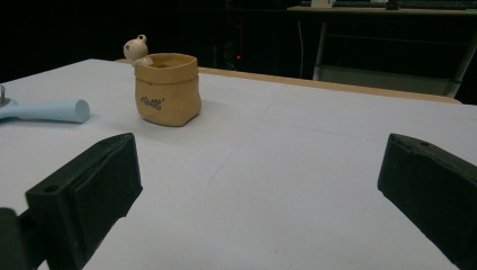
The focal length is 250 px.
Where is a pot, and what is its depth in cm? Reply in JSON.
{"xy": [167, 89], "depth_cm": 28.3}
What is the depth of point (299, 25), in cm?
158.9
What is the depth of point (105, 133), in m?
0.300
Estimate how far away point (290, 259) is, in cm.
15.6
